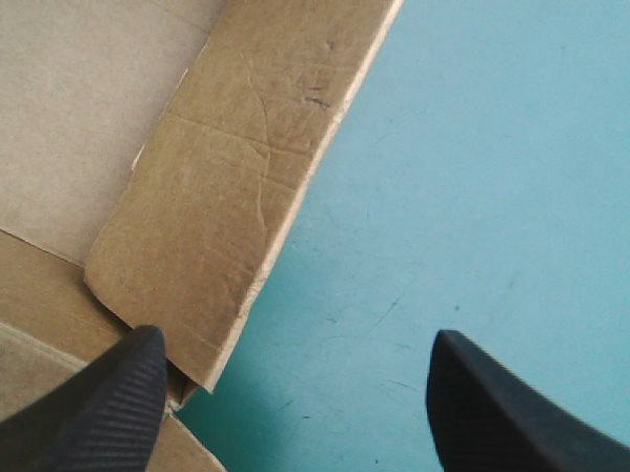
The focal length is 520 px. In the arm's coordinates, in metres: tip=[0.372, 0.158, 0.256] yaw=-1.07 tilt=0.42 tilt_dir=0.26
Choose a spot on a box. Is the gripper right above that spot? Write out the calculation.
Box: pixel (33, 237)
Spot straight below the gripper: (261, 298)
Error right in the picture ~ -0.121 m
Error up in the picture ~ 0.032 m
Picture right, in the arm's axes = (cos(yaw), sin(yaw)) = (cos(-1.07), sin(-1.07)) = (0.480, -0.877)
Picture up, in the arm's axes = (-sin(yaw), cos(yaw)) = (0.877, 0.480)
Move = error right * picture right + error up * picture up = -0.121 * (0.480, -0.877) + 0.032 * (0.877, 0.480) = (-0.030, 0.121) m
Goal = tip + move = (0.372, 0.158) + (-0.030, 0.121) = (0.342, 0.279) m
Length of the move = sqrt((-0.030)**2 + 0.121**2) = 0.125 m
Lined up (within 0.02 m)? 0.125 >= 0.02, so no
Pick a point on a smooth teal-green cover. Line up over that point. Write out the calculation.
Smooth teal-green cover: pixel (467, 207)
Spot straight below the gripper: (261, 298)
Error right in the picture ~ 0.121 m
Error up in the picture ~ 0.055 m
Picture right, in the arm's axes = (cos(yaw), sin(yaw)) = (cos(-1.07), sin(-1.07)) = (0.480, -0.877)
Picture up, in the arm's axes = (-sin(yaw), cos(yaw)) = (0.877, 0.480)
Move = error right * picture right + error up * picture up = 0.121 * (0.480, -0.877) + 0.055 * (0.877, 0.480) = (0.106, -0.080) m
Goal = tip + move = (0.372, 0.158) + (0.106, -0.080) = (0.478, 0.078) m
Length of the move = sqrt(0.106**2 + (-0.080)**2) = 0.133 m
Lined up before moving (within 0.02 m)? 0.133 >= 0.02, so no
